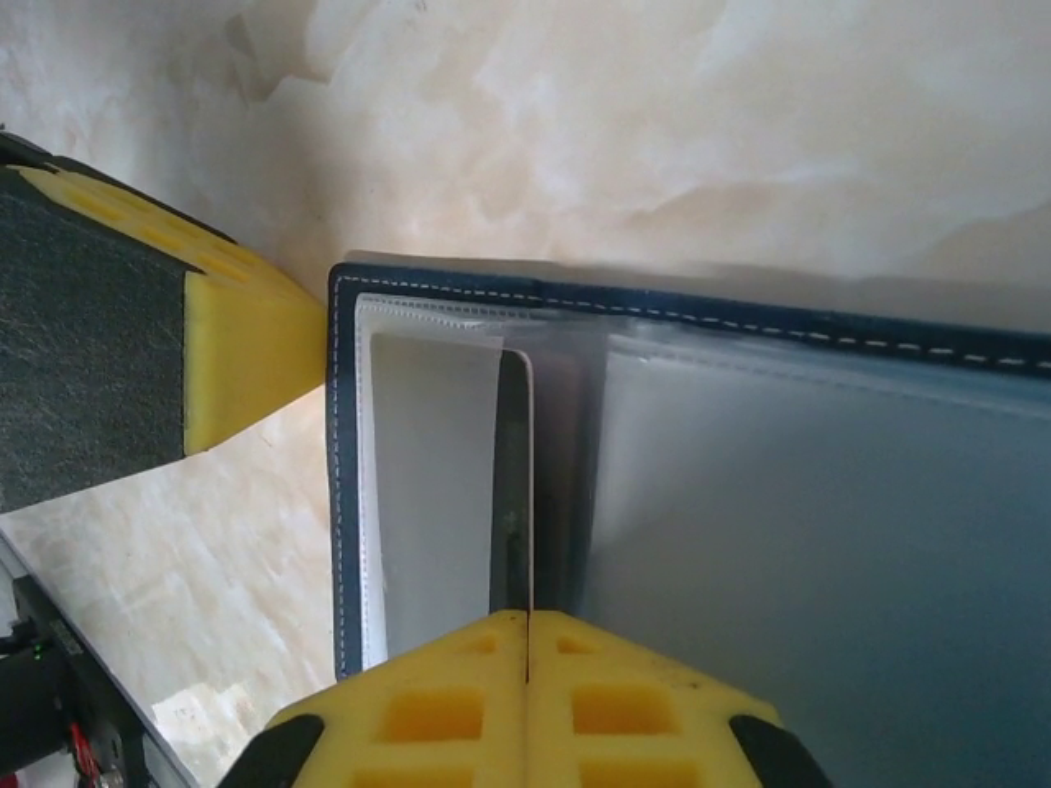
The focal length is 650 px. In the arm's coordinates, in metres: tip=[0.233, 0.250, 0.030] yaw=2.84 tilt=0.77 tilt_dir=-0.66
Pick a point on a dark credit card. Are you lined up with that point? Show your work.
Dark credit card: at (511, 491)
Spot straight below the gripper: (608, 594)
Offset right in the picture: about -0.015 m
Offset up in the picture: about 0.016 m
Picture right, in the arm's axes = (cos(yaw), sin(yaw)) = (cos(2.84), sin(2.84)) = (-0.955, 0.297)
Picture up, in the arm's axes = (-sin(yaw), cos(yaw)) = (-0.297, -0.955)
Move = offset right * picture right + offset up * picture up = -0.015 * (-0.955, 0.297) + 0.016 * (-0.297, -0.955) = (0.010, -0.020) m
New position = tip + move = (0.233, 0.250) + (0.010, -0.020) = (0.243, 0.230) m
Length of the move = sqrt(0.010^2 + (-0.020)^2) = 0.022 m
Lined up (within 0.02 m)? 0.022 >= 0.02, so no
